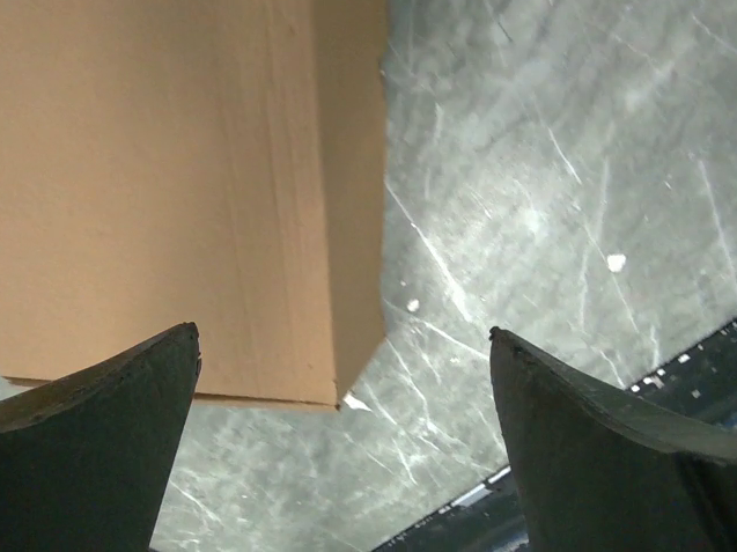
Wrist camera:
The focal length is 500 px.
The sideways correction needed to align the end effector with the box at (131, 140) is 78 millimetres to the left.
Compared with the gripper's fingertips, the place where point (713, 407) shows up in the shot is lower.
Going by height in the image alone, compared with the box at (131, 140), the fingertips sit lower.
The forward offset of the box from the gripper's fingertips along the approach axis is 70 millimetres.
